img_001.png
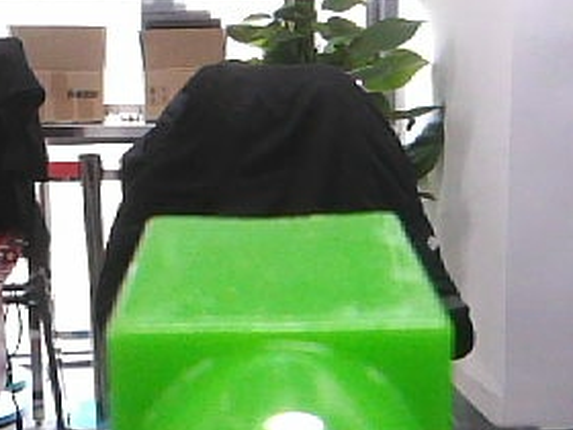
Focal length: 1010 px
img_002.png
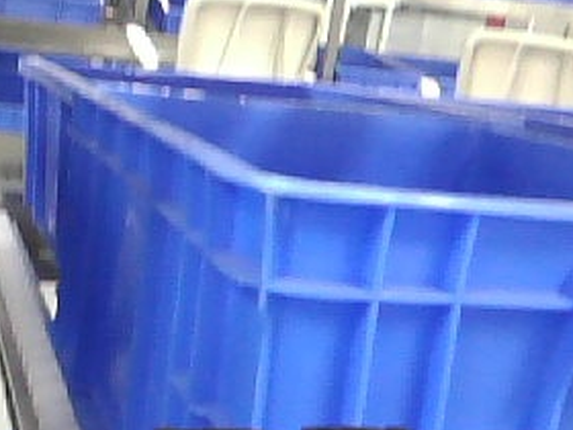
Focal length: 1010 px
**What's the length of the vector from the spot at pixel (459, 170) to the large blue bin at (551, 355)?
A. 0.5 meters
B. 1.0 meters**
A. 0.5 meters

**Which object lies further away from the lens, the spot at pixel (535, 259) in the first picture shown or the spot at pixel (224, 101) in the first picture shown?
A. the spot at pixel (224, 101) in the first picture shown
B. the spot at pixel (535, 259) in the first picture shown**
B. the spot at pixel (535, 259) in the first picture shown

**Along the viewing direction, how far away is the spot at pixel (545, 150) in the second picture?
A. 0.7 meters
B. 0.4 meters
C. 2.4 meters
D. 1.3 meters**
A. 0.7 meters

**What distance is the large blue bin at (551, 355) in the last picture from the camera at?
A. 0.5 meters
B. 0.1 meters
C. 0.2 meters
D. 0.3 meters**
D. 0.3 meters

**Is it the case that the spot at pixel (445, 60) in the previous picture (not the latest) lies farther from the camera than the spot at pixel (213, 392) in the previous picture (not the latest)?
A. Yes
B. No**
A. Yes

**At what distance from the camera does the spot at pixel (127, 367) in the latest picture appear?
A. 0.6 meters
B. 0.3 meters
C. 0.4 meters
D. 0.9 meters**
C. 0.4 meters

